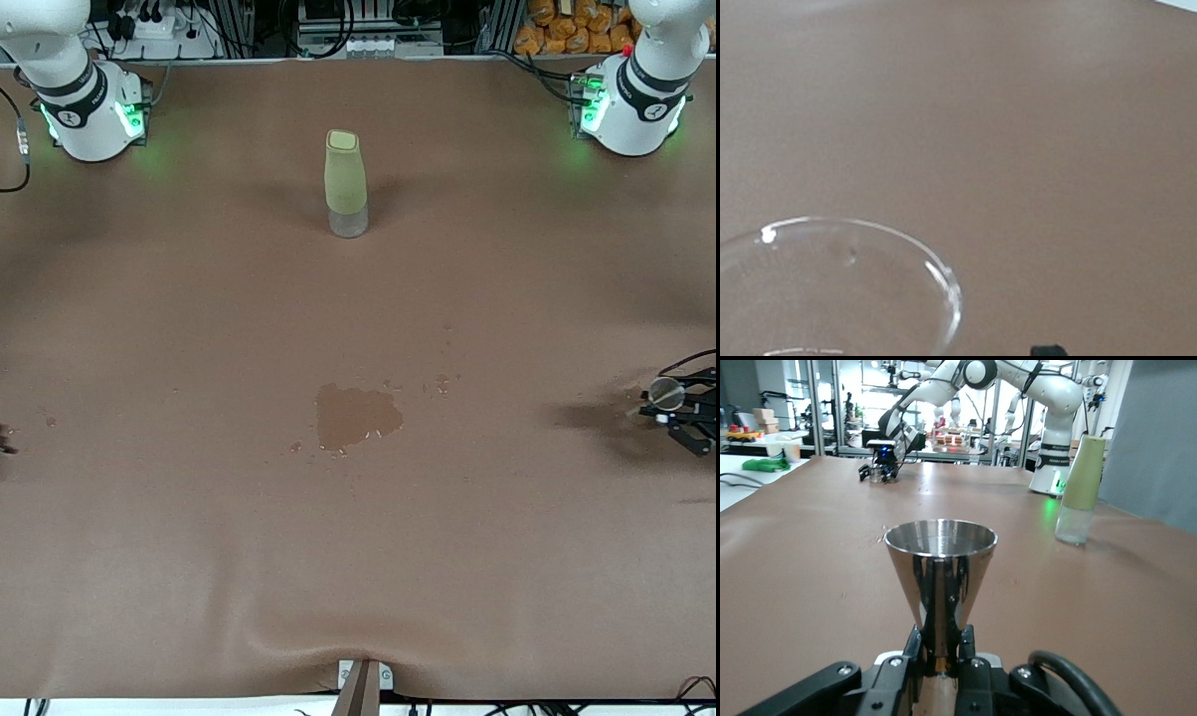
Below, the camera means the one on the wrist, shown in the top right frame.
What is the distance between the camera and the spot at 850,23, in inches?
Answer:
Looks like 17.9 in.
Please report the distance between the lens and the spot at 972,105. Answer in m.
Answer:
Around 0.320 m.
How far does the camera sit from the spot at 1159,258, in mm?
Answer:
Depth: 211 mm.
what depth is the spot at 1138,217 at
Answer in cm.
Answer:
Depth: 23.2 cm.
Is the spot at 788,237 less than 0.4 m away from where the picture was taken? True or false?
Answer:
True.
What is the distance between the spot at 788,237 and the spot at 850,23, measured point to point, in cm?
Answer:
About 27.4 cm apart.
